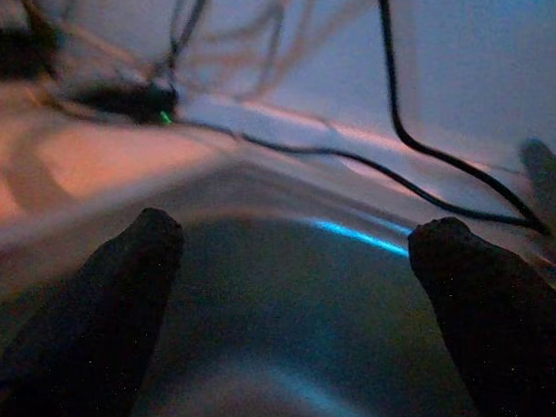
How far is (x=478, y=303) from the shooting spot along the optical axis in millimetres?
75

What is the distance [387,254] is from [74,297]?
0.217 metres

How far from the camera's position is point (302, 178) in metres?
0.320

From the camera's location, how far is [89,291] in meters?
0.064

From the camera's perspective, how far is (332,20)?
0.998 feet

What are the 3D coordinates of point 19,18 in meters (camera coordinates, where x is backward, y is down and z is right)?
(-0.496, -0.264, -0.359)

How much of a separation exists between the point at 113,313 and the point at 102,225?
0.601ft

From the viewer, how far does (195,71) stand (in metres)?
0.402

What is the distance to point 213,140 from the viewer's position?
1.230 ft

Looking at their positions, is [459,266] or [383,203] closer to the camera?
[459,266]

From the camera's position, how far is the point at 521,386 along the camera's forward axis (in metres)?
0.062

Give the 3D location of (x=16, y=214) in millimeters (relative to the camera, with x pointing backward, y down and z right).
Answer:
(-227, 4, -165)

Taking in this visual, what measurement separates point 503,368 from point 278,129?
327mm

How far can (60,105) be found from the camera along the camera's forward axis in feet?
1.407

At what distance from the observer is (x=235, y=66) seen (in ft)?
1.247

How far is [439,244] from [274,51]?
30.7cm

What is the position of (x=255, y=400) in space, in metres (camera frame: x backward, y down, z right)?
(-0.295, 0.156, -0.018)

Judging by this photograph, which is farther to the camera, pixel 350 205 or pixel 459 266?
pixel 350 205

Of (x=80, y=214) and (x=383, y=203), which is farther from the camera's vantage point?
(x=383, y=203)

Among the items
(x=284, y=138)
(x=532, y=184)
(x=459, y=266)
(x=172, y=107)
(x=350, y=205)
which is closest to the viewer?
(x=459, y=266)

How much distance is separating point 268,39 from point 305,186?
0.501ft

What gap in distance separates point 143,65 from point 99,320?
0.449m

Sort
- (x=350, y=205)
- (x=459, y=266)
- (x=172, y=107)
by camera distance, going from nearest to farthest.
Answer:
(x=459, y=266)
(x=350, y=205)
(x=172, y=107)
